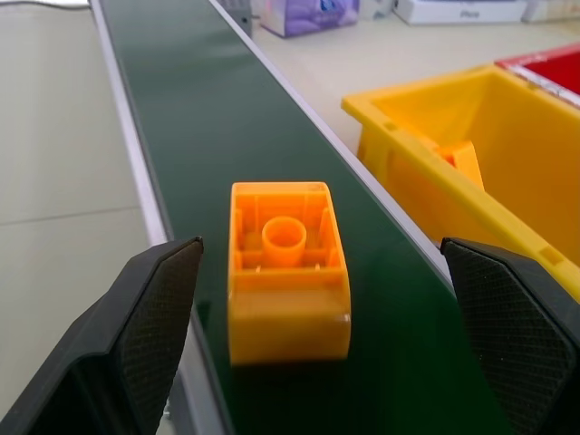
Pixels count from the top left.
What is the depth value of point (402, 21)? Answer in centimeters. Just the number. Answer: 48.8
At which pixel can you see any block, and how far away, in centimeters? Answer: (287, 266), 10.2 cm
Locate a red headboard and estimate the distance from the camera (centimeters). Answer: Not in frame.
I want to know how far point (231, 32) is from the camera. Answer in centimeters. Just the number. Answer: 25.4
